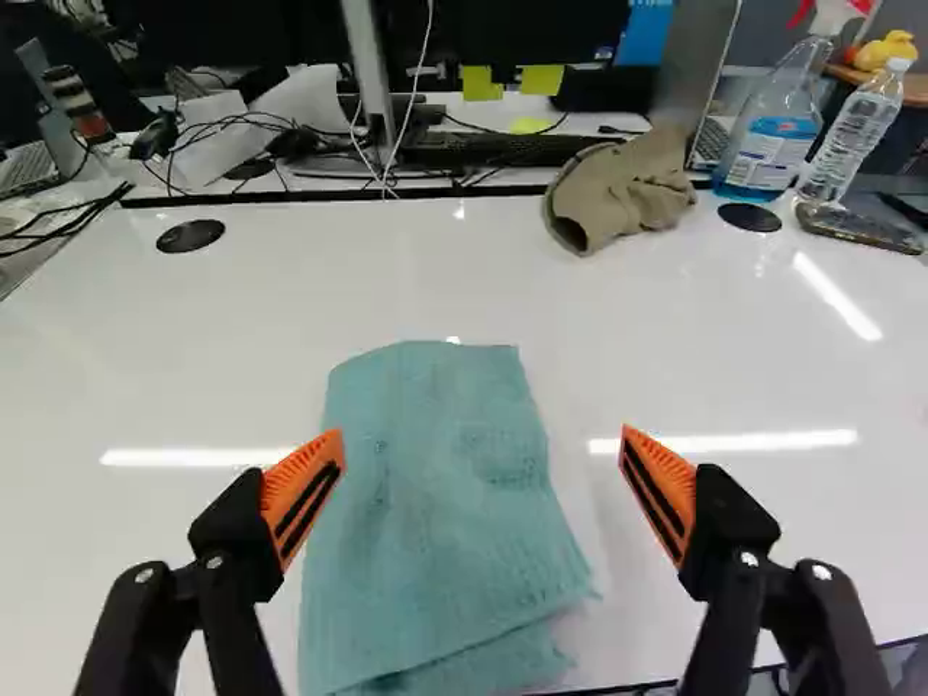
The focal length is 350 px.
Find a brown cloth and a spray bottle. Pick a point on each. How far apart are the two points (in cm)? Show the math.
Brown cloth: at (616, 189), depth ≈ 49.6 cm
Spray bottle: at (777, 123), depth ≈ 46.1 cm
Offset across the image ≈ 22.6 cm
Depth offset = 49.6 − 46.1 = 3.5 cm
Total distance = √(offset across the image² + depth offset²) = √(22.6² + 3.5²) = 22.9 cm
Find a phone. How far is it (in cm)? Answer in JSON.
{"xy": [835, 224], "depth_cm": 47.2}
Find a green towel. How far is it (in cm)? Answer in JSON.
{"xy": [442, 550], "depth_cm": 19.8}
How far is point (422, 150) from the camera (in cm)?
59.9
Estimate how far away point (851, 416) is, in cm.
28.4
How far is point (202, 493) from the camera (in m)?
0.251
